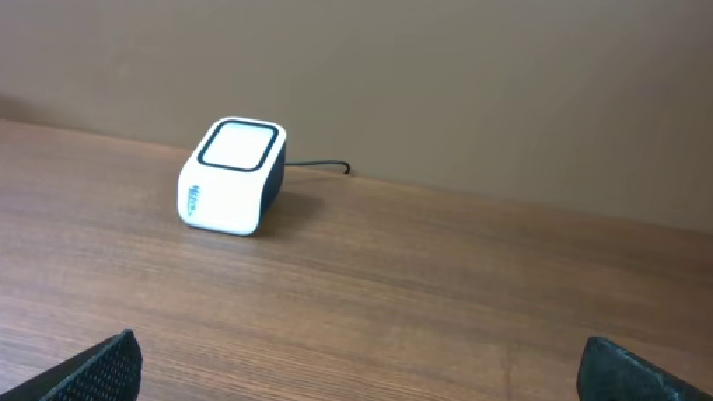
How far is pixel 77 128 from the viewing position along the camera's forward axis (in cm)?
69.5

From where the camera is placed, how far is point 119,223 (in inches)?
18.60

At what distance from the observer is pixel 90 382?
0.08 metres

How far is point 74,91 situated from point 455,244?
59.1cm

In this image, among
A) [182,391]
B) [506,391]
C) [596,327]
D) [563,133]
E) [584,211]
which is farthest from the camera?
[584,211]

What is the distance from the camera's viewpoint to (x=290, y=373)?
0.32 metres

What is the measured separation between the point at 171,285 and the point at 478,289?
0.915ft

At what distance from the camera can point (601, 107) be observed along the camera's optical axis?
547 millimetres

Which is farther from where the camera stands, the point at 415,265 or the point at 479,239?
the point at 479,239

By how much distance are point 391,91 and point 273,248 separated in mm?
261

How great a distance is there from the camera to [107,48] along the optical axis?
0.63 meters

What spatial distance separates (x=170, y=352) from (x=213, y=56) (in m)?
0.42

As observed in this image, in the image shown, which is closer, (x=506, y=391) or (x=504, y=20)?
(x=506, y=391)

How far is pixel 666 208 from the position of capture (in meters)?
0.59

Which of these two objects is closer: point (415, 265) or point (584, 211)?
point (415, 265)

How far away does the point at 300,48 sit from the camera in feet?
1.91

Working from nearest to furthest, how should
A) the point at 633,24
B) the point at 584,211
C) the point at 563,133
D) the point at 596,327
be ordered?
the point at 596,327
the point at 633,24
the point at 563,133
the point at 584,211

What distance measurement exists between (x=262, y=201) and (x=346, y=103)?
20.3cm

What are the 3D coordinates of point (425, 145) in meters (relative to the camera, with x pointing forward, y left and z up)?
(0.609, -0.092, 0.074)

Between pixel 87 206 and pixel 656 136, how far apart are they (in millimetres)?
671

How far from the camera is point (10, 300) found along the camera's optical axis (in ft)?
1.18

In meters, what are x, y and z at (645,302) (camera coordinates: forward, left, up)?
(0.440, -0.282, -0.099)

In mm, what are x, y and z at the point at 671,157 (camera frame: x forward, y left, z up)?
(557, -393, 53)
